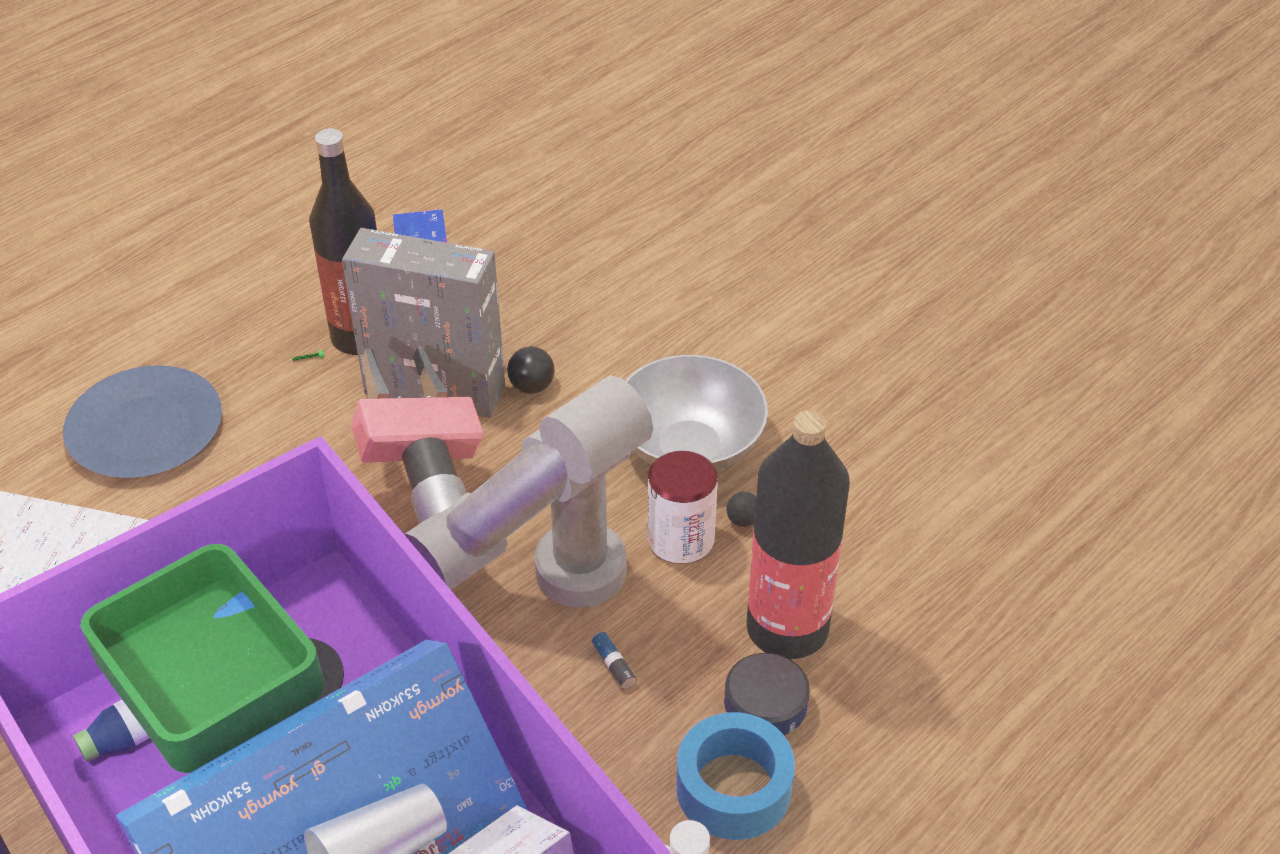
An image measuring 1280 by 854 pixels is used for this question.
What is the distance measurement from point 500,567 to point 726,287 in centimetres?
52.9

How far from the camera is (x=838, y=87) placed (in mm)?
2444

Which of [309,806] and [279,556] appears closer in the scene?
[309,806]

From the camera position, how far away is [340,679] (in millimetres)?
1713

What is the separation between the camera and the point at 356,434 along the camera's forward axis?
5.928 ft

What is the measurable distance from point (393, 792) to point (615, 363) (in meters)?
0.71

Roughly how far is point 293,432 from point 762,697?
66.2 cm

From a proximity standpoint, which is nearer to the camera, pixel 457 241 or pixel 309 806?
pixel 309 806

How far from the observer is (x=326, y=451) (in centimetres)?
171.0

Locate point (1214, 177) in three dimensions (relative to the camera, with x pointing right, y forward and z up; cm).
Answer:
(79.0, 229.9, 34.3)

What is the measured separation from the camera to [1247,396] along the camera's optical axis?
200.7 centimetres

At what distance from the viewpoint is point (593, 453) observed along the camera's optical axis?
157.6 cm

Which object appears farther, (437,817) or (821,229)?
(821,229)

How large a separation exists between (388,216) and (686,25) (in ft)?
2.02

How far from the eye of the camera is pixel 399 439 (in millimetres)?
1783

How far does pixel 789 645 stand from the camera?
172.3 cm

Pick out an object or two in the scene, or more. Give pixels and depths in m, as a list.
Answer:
- battery (614, 660): 1.717 m
- ball (531, 369): 1.967 m

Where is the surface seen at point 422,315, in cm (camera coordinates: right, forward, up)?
(-24.5, 188.4, 12.6)
